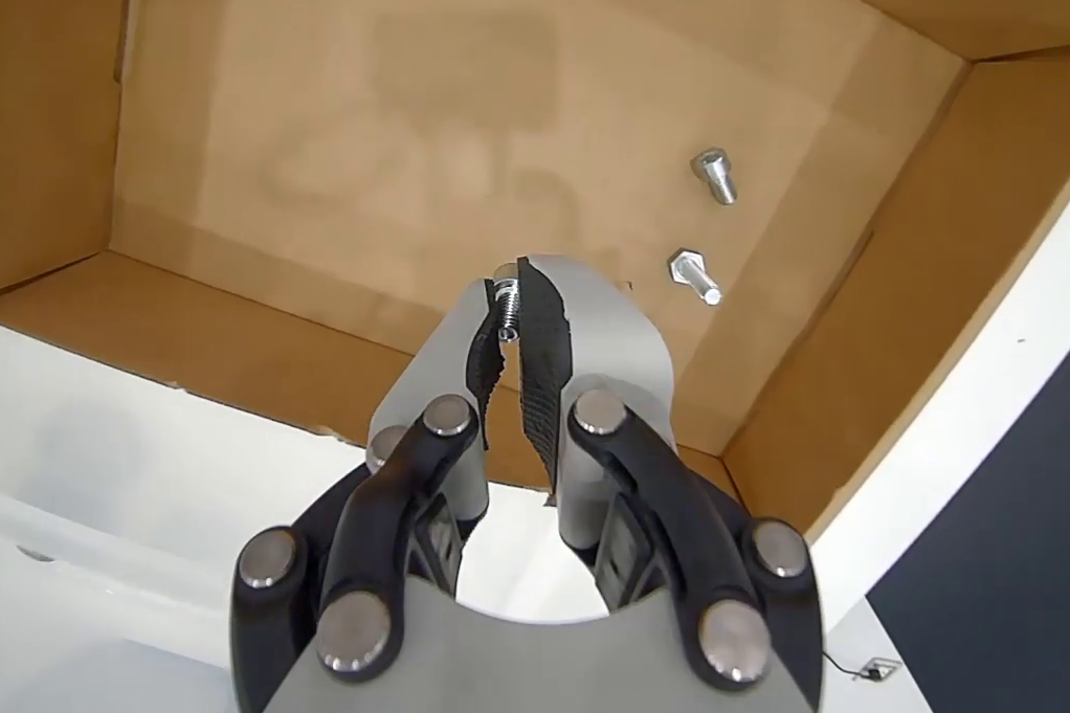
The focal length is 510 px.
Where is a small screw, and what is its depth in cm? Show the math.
Position in the image: (713, 165)
Edge pixels: (705, 151), (727, 204)
Apparent span = √((727 − 705)² + (204 − 151)²) = 57 px
Real span ≈ 2.3 cm
Depth = focal length × real span / apparent span = 510 × 2.3 / 57 = 20.6 cm
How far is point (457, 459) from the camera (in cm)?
8.3
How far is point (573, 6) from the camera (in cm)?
17.8
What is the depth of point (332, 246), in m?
0.212
